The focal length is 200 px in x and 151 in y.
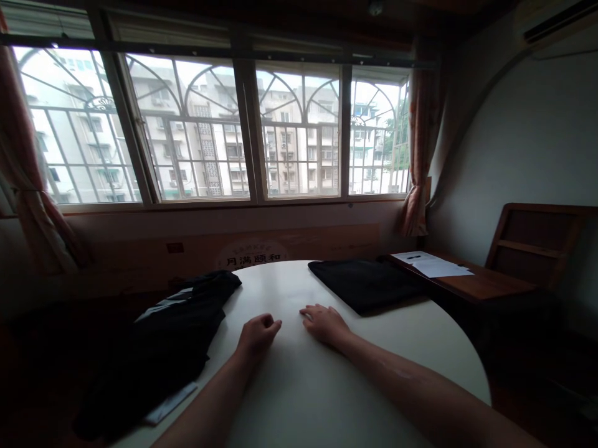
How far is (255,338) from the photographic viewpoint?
394 mm

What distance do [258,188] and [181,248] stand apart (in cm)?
82.8

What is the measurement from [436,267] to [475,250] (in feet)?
1.403

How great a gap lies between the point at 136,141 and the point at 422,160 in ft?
6.790

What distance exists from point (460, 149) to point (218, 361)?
82.54 inches

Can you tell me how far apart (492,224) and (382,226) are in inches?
32.44

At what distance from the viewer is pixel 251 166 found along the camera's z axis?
58.09 inches

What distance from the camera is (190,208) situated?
153.5 centimetres

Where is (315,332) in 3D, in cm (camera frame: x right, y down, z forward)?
(3.7, 32.1, 44.1)

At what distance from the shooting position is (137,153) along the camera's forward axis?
1271mm

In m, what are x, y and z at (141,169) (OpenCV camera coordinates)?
(-1.023, -0.473, 1.306)

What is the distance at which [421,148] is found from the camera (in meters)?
1.601

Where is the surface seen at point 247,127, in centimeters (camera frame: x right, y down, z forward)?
(-35.7, -89.7, 139.6)

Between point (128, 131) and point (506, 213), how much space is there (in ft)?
8.217

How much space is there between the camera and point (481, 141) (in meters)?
1.335

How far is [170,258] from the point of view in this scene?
1508mm

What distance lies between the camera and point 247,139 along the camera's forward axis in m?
1.424

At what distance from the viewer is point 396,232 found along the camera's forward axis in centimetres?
194.1
